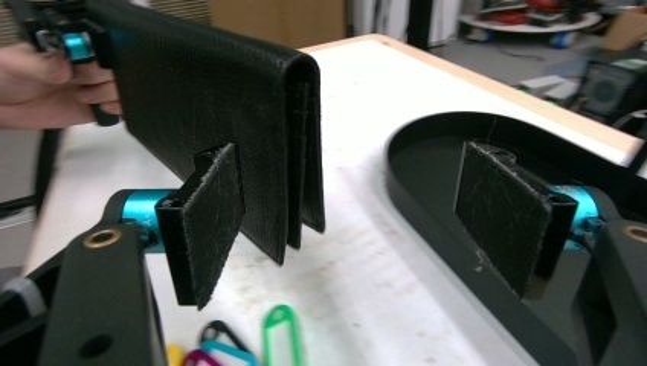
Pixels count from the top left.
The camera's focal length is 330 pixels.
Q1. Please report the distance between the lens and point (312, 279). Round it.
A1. 22 cm

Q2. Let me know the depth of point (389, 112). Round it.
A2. 40 cm

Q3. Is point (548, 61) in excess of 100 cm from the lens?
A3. yes

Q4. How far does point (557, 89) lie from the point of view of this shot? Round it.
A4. 153 cm

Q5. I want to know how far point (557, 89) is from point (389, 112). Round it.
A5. 155 cm

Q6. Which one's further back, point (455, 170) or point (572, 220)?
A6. point (455, 170)

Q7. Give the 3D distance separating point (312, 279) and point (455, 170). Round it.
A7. 17 cm

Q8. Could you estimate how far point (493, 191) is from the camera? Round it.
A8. 9 cm

